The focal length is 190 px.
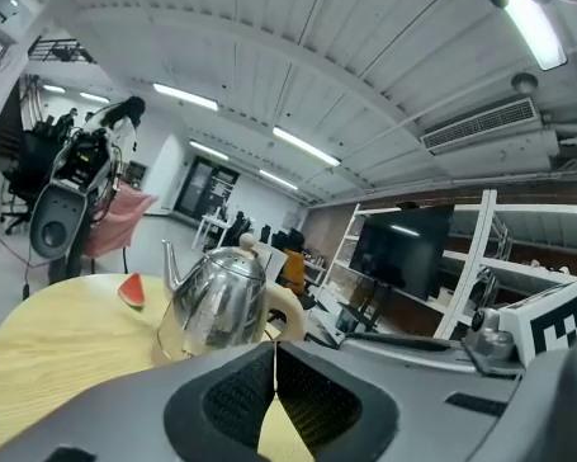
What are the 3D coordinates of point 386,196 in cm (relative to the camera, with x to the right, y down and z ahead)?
(185.0, -67.8, 347.0)

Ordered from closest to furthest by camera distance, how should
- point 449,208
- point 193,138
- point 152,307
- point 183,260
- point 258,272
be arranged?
point 258,272
point 152,307
point 449,208
point 183,260
point 193,138

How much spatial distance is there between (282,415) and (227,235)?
4.303 metres

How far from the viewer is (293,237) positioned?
7.638 ft

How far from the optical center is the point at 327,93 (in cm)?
221.3

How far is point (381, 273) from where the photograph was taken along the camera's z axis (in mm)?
1689

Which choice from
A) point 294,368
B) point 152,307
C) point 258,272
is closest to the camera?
point 294,368

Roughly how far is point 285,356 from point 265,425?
242 mm

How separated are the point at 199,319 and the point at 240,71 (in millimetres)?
3241

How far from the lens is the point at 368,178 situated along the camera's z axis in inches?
155.03

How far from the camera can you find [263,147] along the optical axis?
15.282ft

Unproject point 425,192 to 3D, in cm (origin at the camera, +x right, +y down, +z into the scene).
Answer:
(209.8, -62.0, 264.0)

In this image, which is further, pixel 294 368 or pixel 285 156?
pixel 285 156

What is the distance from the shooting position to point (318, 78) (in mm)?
2016

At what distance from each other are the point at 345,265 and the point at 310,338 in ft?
3.668

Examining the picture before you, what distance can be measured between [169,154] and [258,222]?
10.147ft

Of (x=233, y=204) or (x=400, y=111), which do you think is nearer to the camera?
(x=400, y=111)

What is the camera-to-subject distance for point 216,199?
517.2 centimetres

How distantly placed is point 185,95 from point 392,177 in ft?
12.710

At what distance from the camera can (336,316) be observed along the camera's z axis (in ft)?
9.398

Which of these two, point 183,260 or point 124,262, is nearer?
point 124,262

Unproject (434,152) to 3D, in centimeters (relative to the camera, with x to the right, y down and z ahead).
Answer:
(174.6, -95.6, 196.7)

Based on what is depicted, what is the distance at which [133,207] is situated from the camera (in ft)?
5.068
